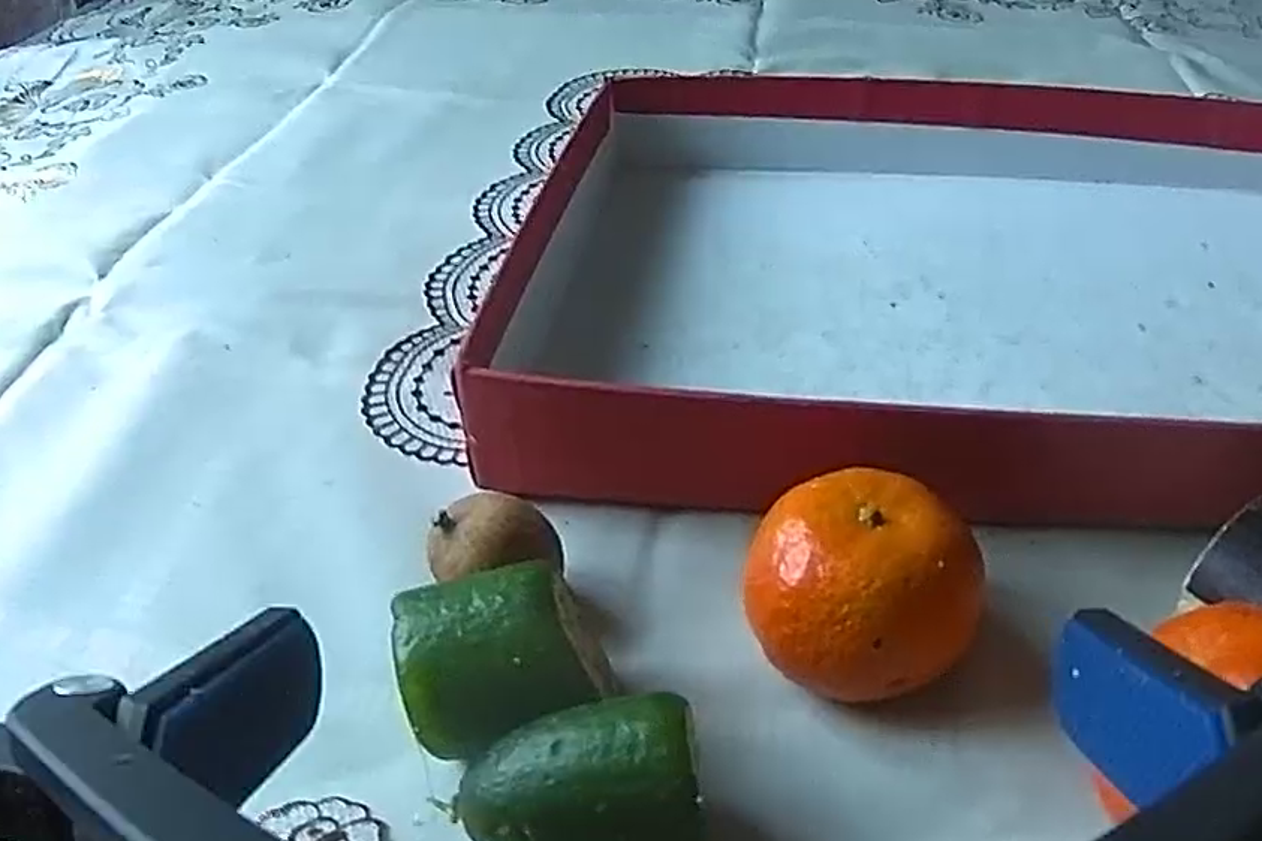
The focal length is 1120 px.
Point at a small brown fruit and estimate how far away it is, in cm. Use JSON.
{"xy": [493, 530], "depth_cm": 21.0}
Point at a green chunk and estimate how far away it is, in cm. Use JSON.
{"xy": [493, 651], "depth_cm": 17.5}
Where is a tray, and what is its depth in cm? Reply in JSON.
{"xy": [1066, 307], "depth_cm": 31.2}
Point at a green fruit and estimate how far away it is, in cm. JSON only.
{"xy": [584, 799], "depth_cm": 15.5}
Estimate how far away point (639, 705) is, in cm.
16.5
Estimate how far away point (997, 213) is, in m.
0.361
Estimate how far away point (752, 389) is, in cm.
28.4
